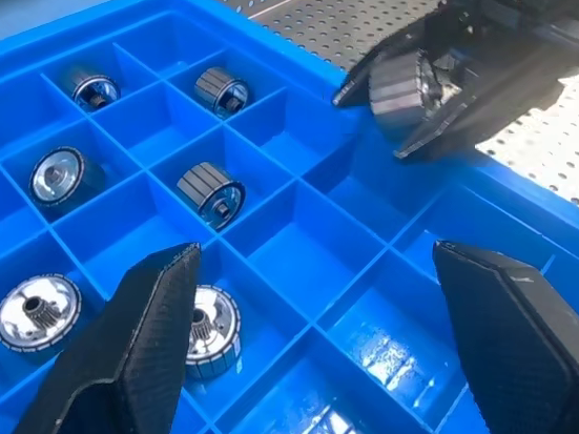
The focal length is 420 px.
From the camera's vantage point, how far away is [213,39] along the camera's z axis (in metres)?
0.27

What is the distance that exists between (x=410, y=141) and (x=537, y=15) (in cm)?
6.6

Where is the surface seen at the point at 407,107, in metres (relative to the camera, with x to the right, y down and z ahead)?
(0.046, -0.043, 0.162)

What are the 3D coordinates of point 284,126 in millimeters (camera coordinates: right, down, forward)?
(-3, -59, 270)

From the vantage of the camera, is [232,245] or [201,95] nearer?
[232,245]

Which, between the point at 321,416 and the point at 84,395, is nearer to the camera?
the point at 84,395

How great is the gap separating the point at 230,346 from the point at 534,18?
0.17 m

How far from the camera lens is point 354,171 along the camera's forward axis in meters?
0.25

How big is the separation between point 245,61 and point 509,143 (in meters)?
0.21

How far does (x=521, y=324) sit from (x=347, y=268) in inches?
5.66

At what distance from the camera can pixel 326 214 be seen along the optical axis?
0.20 meters

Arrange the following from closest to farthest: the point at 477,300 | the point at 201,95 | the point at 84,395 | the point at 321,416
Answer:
the point at 84,395 → the point at 477,300 → the point at 321,416 → the point at 201,95

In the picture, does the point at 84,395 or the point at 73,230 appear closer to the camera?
the point at 84,395

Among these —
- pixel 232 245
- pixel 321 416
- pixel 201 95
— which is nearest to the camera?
pixel 321 416

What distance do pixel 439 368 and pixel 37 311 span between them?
17.4 cm

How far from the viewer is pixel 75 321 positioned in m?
0.17

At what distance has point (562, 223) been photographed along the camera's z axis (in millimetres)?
179

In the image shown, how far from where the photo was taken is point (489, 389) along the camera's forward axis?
8.0 centimetres

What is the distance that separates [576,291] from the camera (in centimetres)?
18.8

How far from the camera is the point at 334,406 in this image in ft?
0.56

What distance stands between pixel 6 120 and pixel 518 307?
0.894 feet

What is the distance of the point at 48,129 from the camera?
247 mm

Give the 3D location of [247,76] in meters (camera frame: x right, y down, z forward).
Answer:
(-0.027, -0.092, 0.269)
